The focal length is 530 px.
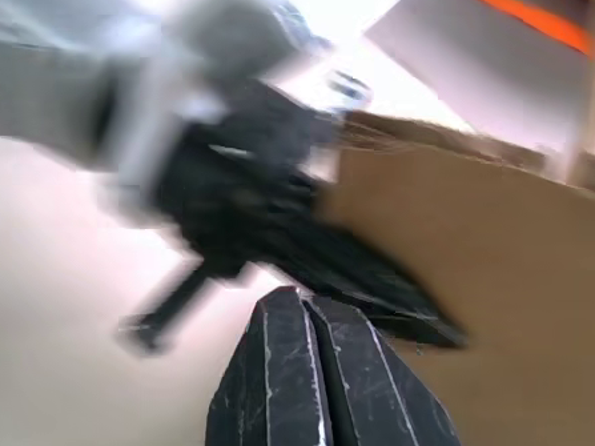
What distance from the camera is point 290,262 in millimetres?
143

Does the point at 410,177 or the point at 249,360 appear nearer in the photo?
the point at 249,360

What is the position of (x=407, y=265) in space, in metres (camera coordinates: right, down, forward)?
(0.027, 0.011, 0.131)

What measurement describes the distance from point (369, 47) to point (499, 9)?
0.128 meters

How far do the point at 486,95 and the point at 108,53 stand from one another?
0.270 m

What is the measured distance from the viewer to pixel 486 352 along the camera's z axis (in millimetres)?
127

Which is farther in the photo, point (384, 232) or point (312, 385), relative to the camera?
point (384, 232)

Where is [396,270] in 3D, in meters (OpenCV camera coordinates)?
(0.024, 0.012, 0.132)

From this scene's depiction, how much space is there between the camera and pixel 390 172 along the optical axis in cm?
13.0

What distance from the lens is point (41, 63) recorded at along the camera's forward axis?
6.07 inches

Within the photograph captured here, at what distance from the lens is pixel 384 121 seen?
0.449ft

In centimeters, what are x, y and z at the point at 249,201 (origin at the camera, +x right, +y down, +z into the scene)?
(-1.4, -0.6, 14.8)

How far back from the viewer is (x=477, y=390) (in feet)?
0.417

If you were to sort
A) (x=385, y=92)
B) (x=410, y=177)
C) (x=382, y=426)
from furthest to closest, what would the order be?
(x=385, y=92), (x=410, y=177), (x=382, y=426)

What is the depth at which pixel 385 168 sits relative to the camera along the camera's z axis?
0.130m

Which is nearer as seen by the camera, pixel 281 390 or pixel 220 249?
pixel 281 390

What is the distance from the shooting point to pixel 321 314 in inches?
3.17

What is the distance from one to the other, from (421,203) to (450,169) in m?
0.010

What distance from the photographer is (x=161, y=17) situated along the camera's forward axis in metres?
0.161

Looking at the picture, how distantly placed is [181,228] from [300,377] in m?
0.105

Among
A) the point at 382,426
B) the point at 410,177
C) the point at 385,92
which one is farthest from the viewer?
the point at 385,92
